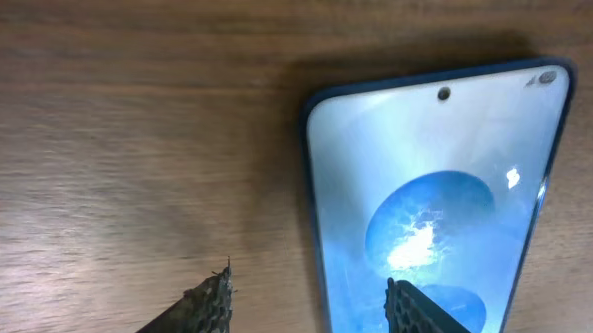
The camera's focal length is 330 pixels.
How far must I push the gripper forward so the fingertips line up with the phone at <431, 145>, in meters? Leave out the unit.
0.012
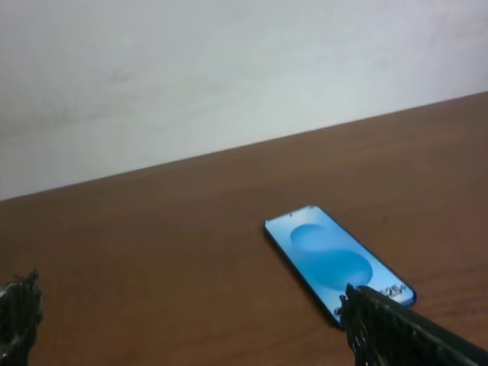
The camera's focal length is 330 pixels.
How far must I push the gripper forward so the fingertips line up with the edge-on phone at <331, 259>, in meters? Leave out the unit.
0.196
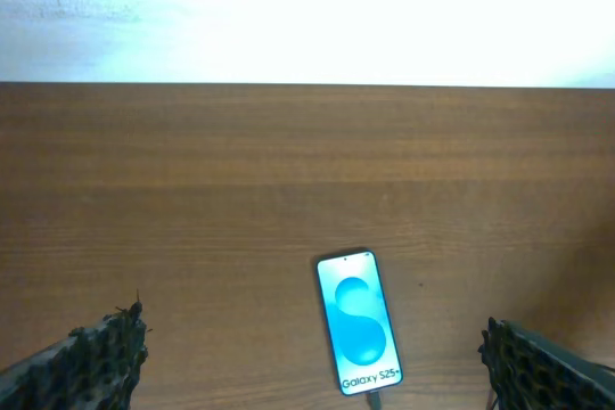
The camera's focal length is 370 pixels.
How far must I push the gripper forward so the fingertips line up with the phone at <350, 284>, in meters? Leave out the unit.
0.296
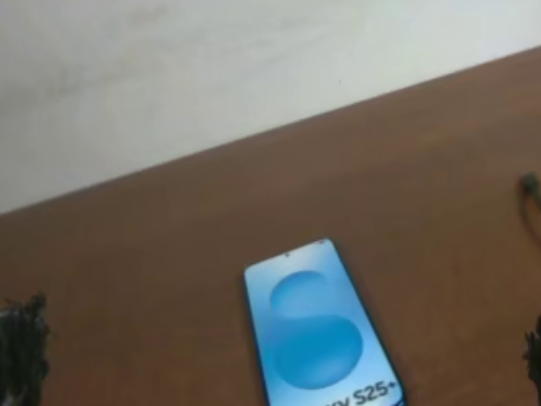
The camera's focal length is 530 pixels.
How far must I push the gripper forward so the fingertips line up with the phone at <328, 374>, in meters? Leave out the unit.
0.148
